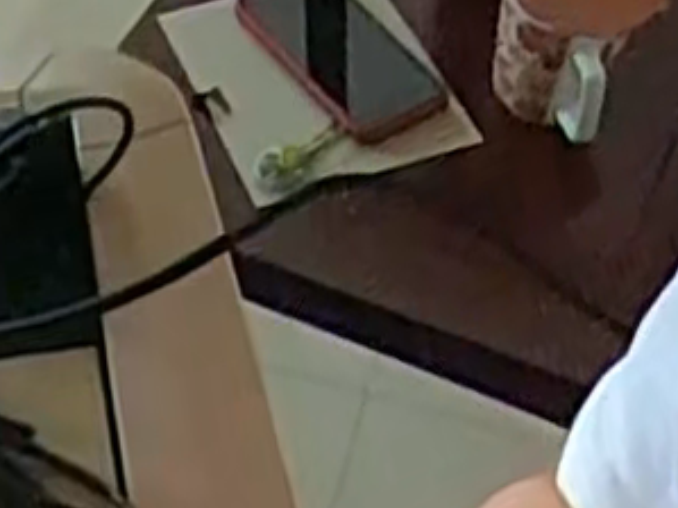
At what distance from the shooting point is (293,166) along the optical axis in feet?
3.25

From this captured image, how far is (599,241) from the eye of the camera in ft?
3.88

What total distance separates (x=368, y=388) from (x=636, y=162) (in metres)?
0.33

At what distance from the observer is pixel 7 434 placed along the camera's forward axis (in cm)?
46.9

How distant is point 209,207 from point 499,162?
0.49m

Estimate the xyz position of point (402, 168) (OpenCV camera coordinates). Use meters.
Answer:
(0.043, -0.058, 1.032)

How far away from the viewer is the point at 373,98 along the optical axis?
1027mm

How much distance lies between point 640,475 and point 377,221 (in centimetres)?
67.4

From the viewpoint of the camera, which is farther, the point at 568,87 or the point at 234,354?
the point at 568,87

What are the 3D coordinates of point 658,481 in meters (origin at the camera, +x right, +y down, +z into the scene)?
(0.077, 0.055, 0.378)

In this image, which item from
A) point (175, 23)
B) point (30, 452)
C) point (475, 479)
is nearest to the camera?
point (30, 452)

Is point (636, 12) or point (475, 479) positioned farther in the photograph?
point (475, 479)

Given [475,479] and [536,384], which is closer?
[536,384]

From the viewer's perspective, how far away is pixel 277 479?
19.84 inches

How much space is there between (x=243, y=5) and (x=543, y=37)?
24.8 cm

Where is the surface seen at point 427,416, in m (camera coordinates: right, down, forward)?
(0.081, 0.149, 1.412)

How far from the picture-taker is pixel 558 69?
3.271 feet

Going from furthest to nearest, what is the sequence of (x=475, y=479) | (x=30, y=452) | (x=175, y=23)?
(x=475, y=479)
(x=175, y=23)
(x=30, y=452)

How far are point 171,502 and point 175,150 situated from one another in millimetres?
166

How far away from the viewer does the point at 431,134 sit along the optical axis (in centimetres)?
103.9

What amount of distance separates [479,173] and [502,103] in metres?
0.05

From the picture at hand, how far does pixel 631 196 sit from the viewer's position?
1195 mm

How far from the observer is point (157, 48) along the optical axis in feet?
3.54
